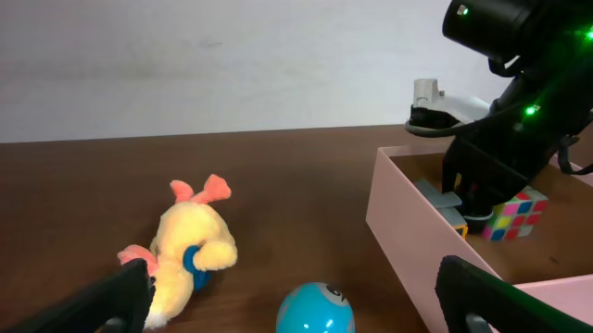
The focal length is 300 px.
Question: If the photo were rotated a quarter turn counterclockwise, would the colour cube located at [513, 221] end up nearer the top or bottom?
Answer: top

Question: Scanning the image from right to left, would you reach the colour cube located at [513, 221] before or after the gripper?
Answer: before

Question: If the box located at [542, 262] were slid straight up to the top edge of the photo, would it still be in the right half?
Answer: yes

